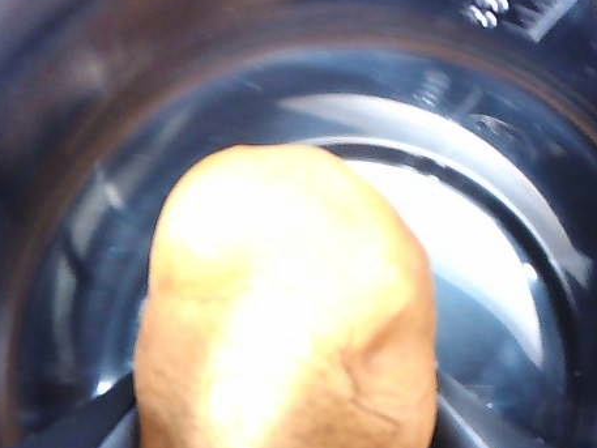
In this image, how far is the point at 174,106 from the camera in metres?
0.17

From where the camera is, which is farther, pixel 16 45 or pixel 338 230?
pixel 16 45

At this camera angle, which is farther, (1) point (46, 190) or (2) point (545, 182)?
(2) point (545, 182)

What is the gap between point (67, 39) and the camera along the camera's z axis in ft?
0.48

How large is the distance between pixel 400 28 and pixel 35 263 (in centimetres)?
12.3

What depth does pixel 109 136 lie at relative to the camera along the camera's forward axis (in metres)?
0.17

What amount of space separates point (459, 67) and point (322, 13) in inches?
1.70

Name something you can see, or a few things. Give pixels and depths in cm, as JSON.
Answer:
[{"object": "potato", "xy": [285, 378], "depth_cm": 8.1}]

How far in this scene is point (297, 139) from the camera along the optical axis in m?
0.19

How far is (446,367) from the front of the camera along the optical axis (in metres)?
0.20

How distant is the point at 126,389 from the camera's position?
10.6cm

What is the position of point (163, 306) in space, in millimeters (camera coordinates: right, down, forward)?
(-21, 13, 93)

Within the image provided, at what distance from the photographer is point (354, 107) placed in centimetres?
18.7

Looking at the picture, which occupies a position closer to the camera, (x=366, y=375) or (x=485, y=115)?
(x=366, y=375)

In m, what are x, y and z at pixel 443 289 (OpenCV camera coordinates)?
(0.050, 0.022, 0.200)

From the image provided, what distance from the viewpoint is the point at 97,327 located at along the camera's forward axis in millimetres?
185

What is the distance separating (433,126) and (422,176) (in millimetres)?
21

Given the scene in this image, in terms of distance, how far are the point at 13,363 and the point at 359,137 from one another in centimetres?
12.5
